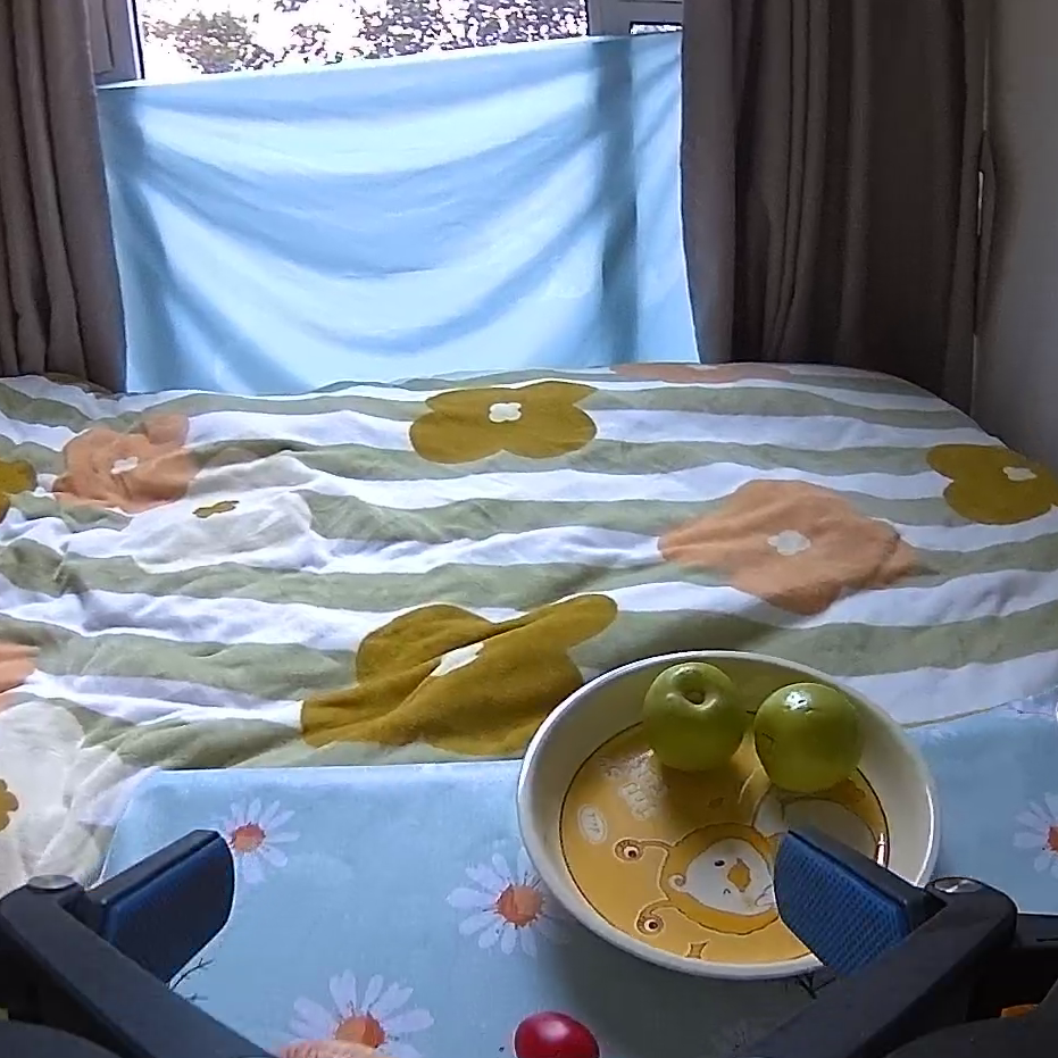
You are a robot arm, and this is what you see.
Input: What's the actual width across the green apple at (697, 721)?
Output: 49 mm
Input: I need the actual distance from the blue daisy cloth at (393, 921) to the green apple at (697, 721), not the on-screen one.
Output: 170 mm
